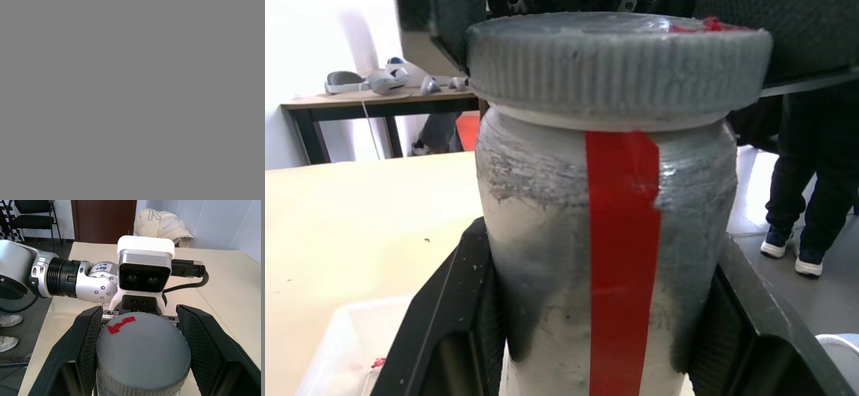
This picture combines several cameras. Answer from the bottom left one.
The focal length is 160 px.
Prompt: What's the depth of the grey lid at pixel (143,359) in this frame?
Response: 72 mm

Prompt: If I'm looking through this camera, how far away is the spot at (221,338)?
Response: 63 mm

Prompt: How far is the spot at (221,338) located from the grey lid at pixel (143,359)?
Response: 34 mm

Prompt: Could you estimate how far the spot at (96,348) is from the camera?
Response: 77 mm

